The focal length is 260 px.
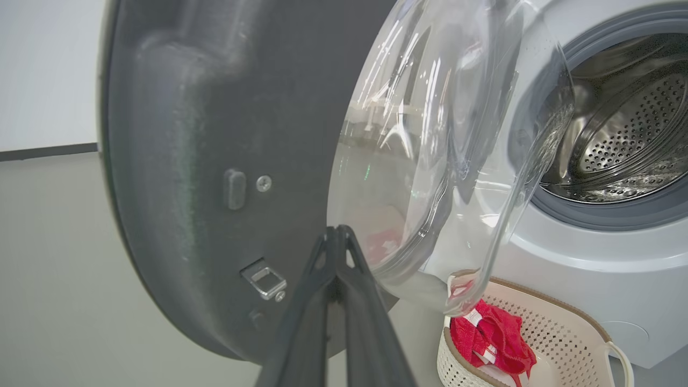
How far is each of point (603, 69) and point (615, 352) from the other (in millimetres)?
537

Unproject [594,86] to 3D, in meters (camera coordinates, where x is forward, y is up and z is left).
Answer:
(0.552, 0.217, -0.548)

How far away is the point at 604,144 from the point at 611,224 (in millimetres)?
287

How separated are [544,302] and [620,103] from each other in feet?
1.502

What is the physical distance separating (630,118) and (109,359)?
116.5 cm

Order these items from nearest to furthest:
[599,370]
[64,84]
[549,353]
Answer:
[599,370] < [549,353] < [64,84]

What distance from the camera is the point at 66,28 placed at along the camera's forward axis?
1002mm

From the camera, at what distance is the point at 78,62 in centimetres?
107.2

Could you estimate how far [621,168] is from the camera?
1.941 ft

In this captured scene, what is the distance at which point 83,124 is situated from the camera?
3.926ft

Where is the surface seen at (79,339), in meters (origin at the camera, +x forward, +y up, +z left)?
(0.496, -0.303, 0.515)

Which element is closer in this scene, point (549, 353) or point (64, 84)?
point (549, 353)

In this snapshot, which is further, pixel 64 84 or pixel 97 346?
pixel 64 84

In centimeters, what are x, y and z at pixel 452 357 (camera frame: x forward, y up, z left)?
(41.2, -26.9, -17.4)

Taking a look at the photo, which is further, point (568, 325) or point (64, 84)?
point (64, 84)

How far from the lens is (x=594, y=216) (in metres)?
0.432

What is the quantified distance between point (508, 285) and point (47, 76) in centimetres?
179.2

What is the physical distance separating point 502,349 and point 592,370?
7.07 inches

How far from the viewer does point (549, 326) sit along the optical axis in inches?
20.28

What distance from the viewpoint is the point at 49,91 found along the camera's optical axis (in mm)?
1079

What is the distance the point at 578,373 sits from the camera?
0.459m

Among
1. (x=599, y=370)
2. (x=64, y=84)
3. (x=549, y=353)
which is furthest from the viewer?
(x=64, y=84)

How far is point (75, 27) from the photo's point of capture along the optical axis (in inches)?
39.79
